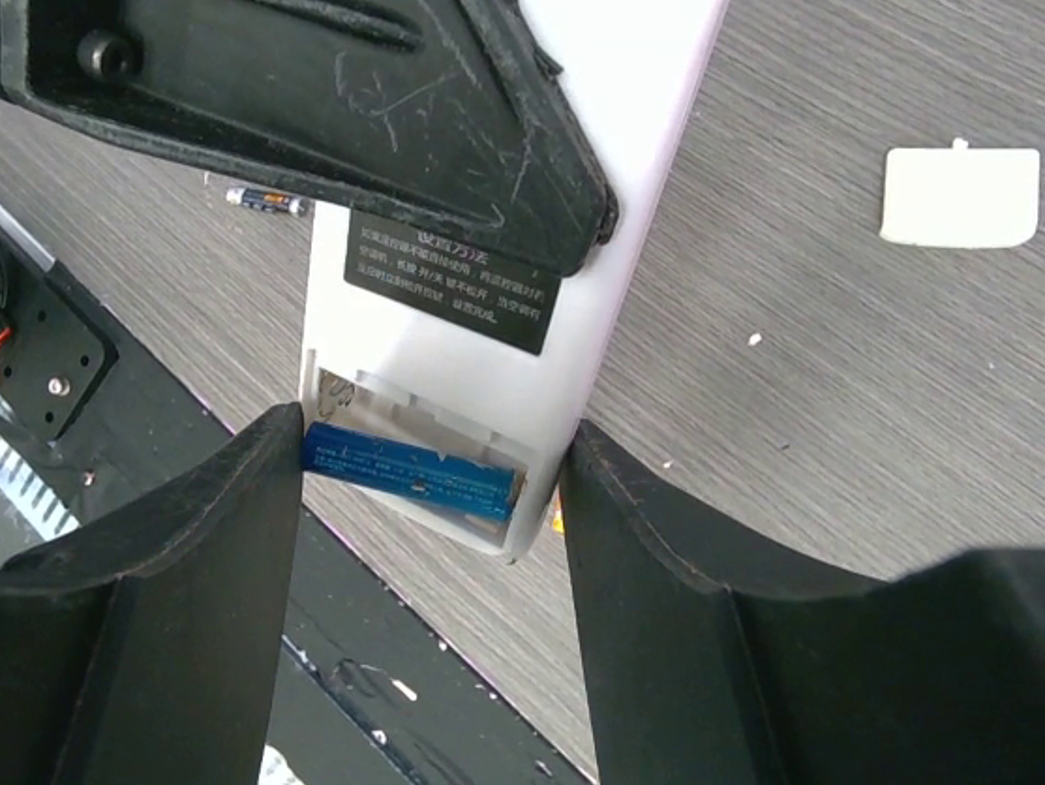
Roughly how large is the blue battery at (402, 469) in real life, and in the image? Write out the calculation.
Actual span ≈ 4.0 cm
Endpoints: (305, 445), (510, 496)
Apparent span = √((510 − 305)² + (496 − 445)²) = 211 px
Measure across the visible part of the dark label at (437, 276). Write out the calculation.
Actual span ≈ 3.7 cm
Endpoints: (348, 245), (551, 317)
Apparent span = √((551 − 348)² + (317 − 245)²) = 215 px
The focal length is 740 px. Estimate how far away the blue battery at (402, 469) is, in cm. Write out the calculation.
Distance = focal length × actual span / apparent span = 740 × 4.0 / 211 = 14.0 cm
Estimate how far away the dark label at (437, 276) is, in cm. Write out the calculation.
Distance = focal length × actual span / apparent span = 740 × 3.7 / 215 = 12.7 cm
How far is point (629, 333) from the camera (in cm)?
31.0
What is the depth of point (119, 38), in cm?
10.1
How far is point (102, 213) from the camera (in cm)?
40.3
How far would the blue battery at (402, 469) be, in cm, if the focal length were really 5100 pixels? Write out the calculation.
Distance = focal length × actual span / apparent span = 5100 × 4.0 / 211 = 96.7 cm
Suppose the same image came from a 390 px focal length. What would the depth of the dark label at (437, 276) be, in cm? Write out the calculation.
Distance = focal length × actual span / apparent span = 390 × 3.7 / 215 = 6.7 cm
